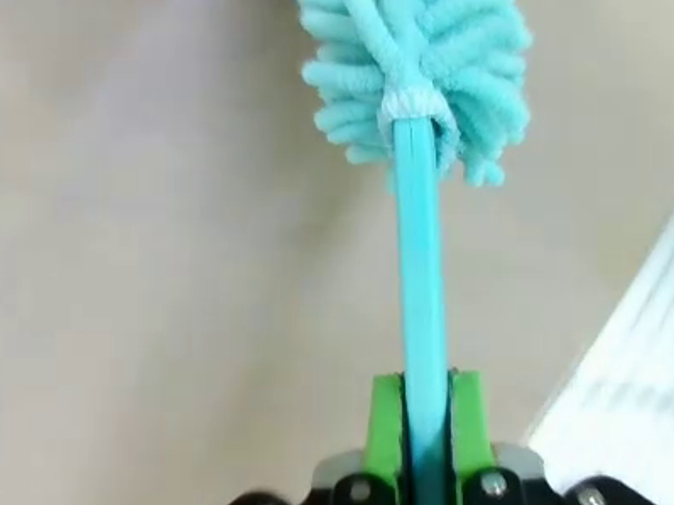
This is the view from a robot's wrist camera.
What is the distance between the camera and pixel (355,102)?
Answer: ~0.151 m
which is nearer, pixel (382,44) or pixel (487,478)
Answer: pixel (487,478)
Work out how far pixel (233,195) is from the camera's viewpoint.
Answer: ~0.309 m
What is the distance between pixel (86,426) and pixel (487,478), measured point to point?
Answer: ~0.255 m
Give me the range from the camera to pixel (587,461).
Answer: ~0.524 m
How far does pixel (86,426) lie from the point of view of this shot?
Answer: ~0.295 m
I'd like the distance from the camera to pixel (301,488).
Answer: ~0.322 m
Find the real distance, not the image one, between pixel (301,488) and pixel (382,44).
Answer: ~0.261 m
